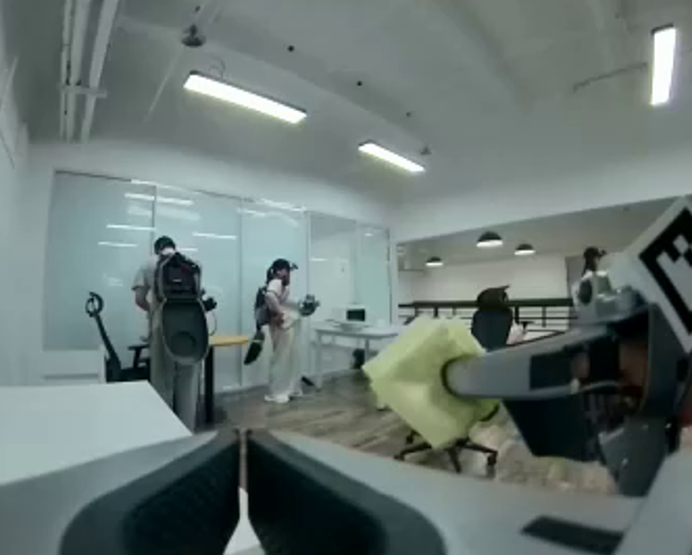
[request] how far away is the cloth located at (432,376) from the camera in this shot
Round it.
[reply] The distance from the camera to the cloth located at (432,376) is 0.2 m.
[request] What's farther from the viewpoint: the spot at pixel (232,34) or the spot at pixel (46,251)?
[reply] Of the spot at pixel (232,34) and the spot at pixel (46,251), the one sitting further away is the spot at pixel (232,34).
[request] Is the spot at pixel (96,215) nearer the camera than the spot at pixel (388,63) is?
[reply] Yes.
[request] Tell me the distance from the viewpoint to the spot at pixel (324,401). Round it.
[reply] The spot at pixel (324,401) appears at a camera distance of 3.1 m.
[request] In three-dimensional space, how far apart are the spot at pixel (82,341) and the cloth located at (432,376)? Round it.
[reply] The distance from the spot at pixel (82,341) to the cloth located at (432,376) is 3.0 m.
